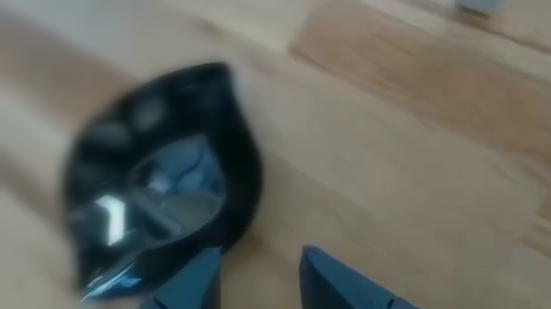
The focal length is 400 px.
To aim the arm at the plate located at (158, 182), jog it 0.039 m left and 0.002 m up.
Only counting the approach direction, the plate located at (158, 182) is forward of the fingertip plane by 0.063 m.
